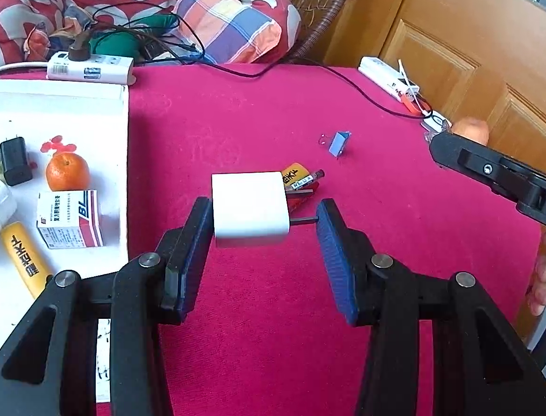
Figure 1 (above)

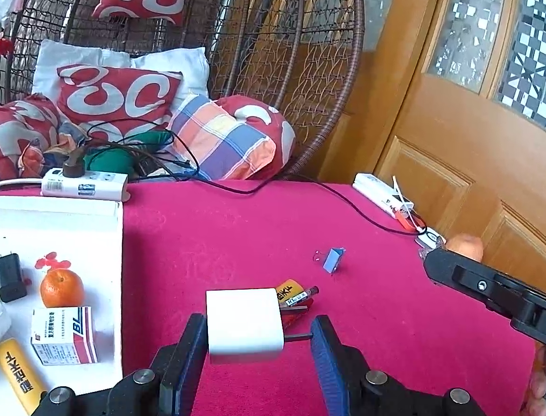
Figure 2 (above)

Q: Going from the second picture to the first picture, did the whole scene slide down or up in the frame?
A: up
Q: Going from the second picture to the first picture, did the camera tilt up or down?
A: down
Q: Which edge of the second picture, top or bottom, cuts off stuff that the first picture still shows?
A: bottom
